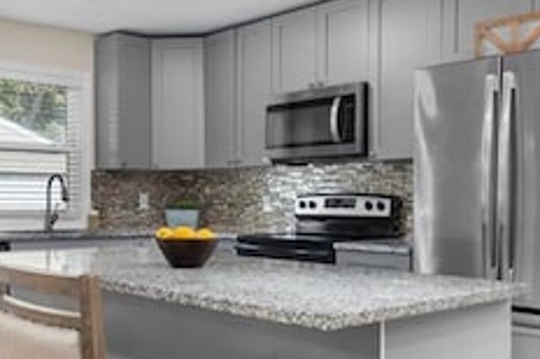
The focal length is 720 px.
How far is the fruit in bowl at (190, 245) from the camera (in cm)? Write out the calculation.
Endpoints: (155, 242), (217, 242)
Physical size ≈ 19.4 cm
Apparent size = 217 − 155 = 62 px
Depth = focal length × physical size ÷ apparent size = 720 × 19.4 ÷ 62 = 225.3 cm
